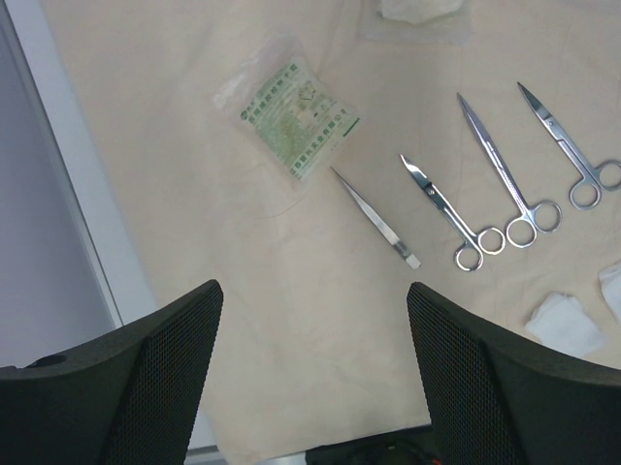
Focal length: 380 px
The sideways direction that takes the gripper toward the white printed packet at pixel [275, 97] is left.
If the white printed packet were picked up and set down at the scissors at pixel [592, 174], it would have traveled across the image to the right.
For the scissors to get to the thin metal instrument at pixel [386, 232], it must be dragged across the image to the left.
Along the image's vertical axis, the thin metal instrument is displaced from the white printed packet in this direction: down.
